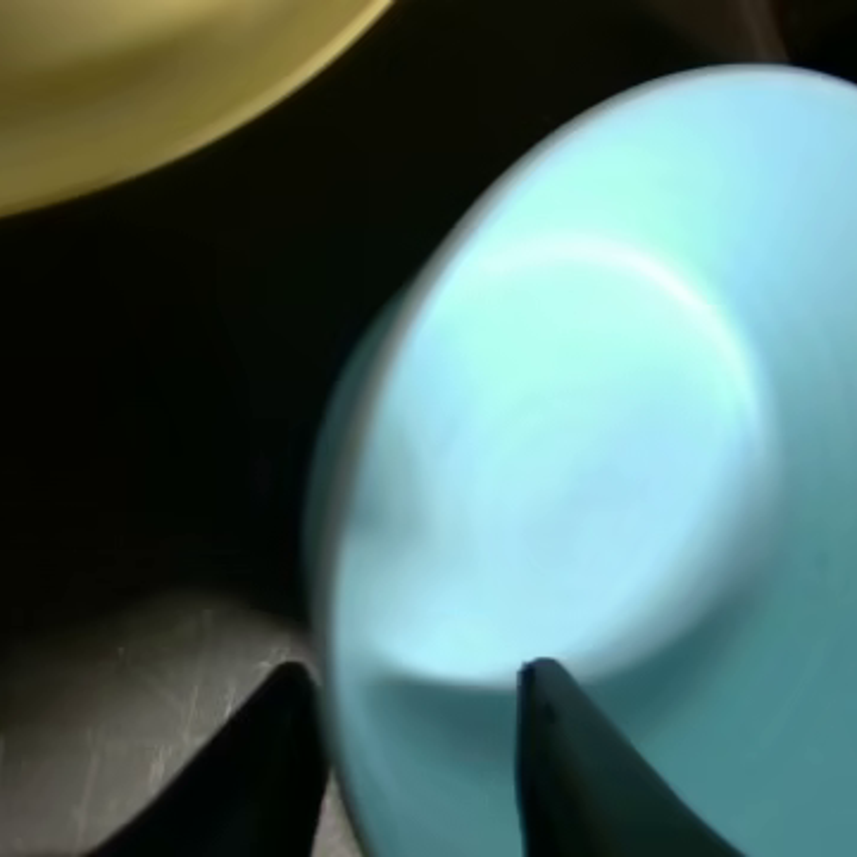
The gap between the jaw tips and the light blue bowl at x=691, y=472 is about 7.4 cm.
